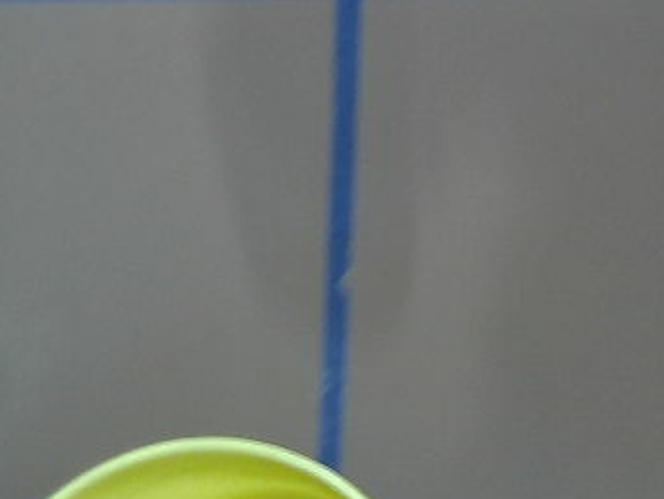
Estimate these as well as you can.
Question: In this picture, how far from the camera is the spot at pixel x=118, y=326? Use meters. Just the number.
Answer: 0.361

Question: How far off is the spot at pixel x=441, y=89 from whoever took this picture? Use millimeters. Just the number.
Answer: 295

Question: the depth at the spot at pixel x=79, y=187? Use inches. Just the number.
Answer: 14.1

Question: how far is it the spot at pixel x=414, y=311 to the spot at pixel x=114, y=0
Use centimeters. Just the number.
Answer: 16.6

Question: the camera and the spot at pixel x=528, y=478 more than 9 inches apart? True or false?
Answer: True.

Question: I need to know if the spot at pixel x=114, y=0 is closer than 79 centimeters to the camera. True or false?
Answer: True.

